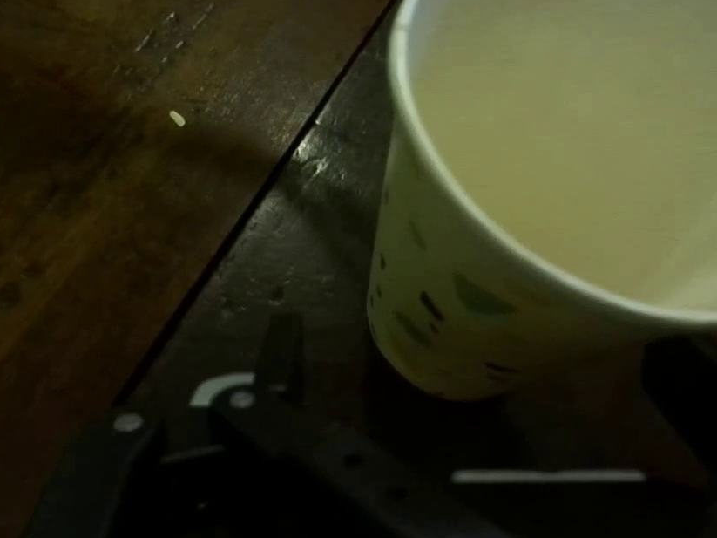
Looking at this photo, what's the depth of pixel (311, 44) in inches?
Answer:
About 10.2in.
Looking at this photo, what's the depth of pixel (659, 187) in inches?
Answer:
About 6.2in.
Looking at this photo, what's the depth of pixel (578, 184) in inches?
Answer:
About 7.0in.
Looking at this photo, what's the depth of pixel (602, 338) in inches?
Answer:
About 4.3in.
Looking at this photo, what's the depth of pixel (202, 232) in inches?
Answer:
About 8.5in.
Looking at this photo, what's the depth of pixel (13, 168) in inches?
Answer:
About 8.8in.
